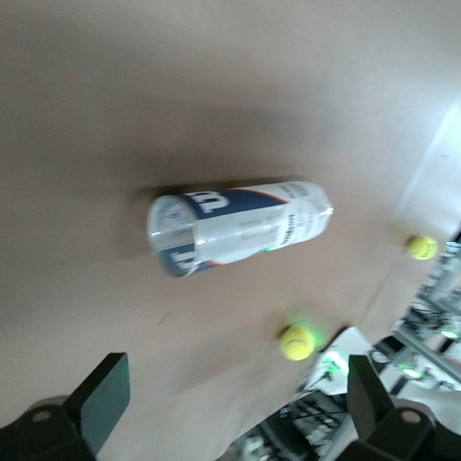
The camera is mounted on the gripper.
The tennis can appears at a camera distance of 34.4 centimetres.
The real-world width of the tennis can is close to 7.0 centimetres.
